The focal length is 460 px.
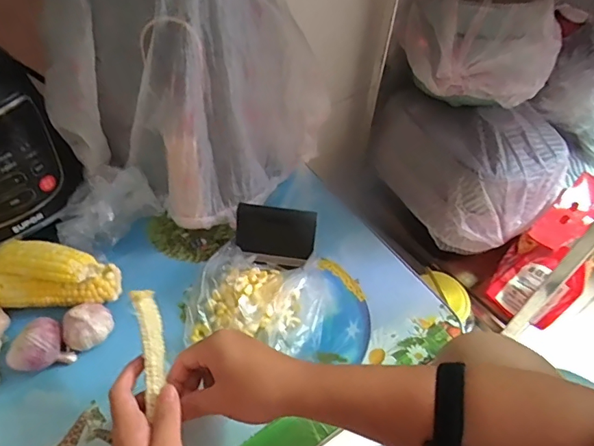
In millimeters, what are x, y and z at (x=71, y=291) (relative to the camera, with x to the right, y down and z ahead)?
(-252, 76, 520)

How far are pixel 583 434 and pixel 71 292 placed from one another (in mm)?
498

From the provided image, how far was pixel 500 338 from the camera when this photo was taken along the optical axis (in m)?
0.48

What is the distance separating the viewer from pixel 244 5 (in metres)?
0.49

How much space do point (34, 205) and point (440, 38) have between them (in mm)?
712

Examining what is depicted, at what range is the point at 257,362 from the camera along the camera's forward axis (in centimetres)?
38.7

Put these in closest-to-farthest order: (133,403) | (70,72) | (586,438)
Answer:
1. (586,438)
2. (133,403)
3. (70,72)

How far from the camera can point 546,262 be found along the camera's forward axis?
2.974 feet

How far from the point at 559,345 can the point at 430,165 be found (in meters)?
0.99

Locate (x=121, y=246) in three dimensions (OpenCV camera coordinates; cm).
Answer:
(-22.7, 3.0, 60.2)

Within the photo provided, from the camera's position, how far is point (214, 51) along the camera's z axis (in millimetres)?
488

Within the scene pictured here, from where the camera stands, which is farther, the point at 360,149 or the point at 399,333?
the point at 360,149

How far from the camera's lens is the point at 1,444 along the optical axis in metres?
0.45

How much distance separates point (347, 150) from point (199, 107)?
621mm

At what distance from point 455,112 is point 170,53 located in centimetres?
64.9

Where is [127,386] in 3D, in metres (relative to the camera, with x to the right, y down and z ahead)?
(-0.144, 0.139, 0.395)

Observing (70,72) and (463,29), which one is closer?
(70,72)

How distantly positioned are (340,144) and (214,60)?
630 millimetres

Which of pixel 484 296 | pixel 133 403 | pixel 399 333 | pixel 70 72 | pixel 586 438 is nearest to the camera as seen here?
pixel 586 438

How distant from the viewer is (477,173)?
0.85 m

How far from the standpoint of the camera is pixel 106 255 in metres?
0.59

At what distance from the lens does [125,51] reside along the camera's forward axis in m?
0.48

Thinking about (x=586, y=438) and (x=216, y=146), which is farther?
(x=216, y=146)
